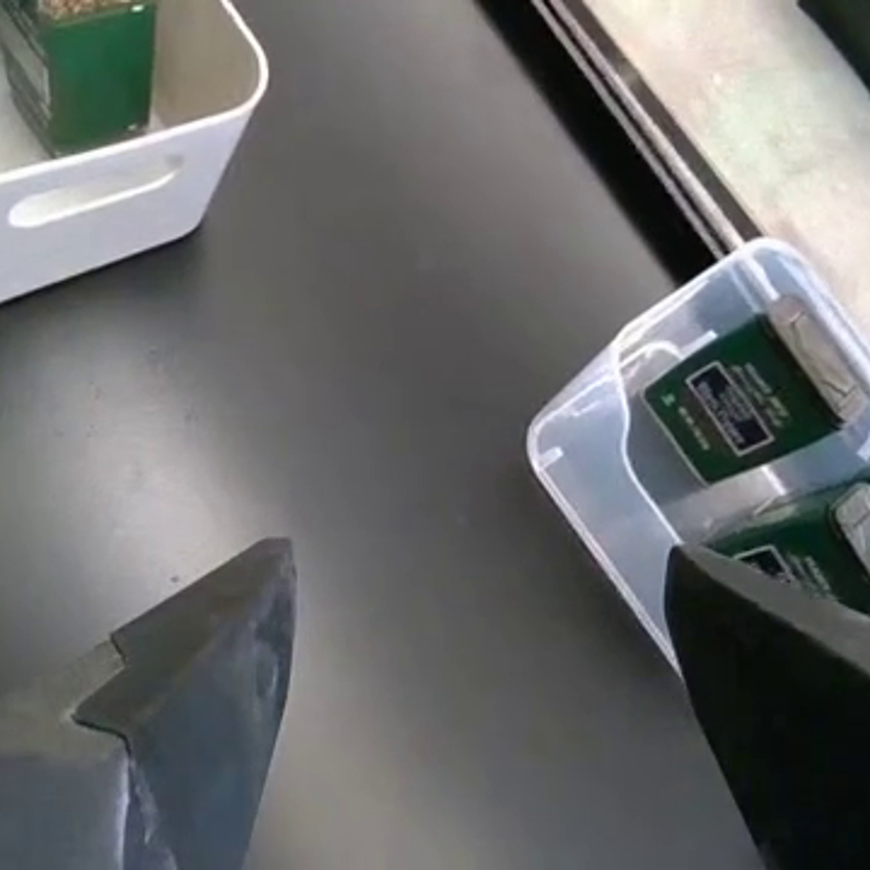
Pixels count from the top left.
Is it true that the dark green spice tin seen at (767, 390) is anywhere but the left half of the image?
yes
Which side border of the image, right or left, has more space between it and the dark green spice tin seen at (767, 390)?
left
